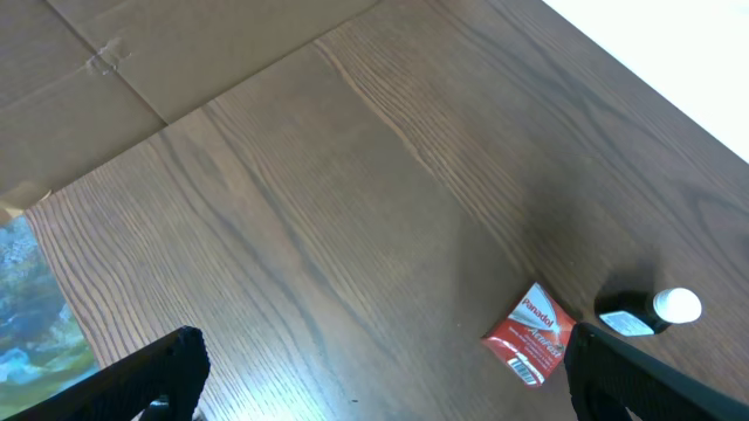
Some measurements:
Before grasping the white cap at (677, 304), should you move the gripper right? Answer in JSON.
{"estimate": true}
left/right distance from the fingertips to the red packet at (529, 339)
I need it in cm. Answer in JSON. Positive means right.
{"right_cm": 16.0}
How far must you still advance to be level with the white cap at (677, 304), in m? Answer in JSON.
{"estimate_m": 0.197}
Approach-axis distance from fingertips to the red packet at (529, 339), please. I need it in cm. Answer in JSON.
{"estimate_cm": 22.7}
